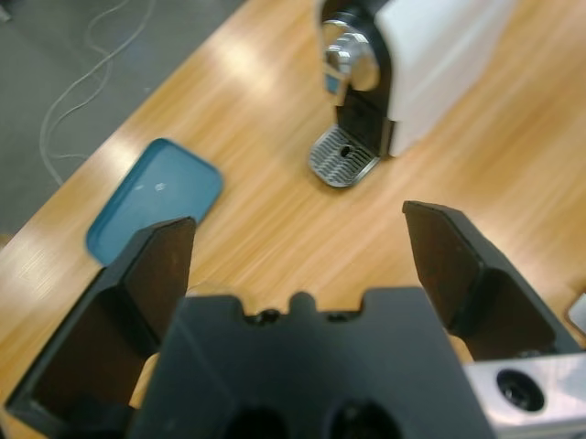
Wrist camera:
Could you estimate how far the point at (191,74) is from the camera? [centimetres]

49.6 cm

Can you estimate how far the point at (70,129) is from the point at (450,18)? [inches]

82.0 in

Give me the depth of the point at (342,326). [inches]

2.0 in

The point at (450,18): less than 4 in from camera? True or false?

False

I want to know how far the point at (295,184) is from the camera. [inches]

16.3 in

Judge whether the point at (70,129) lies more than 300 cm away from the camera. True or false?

False

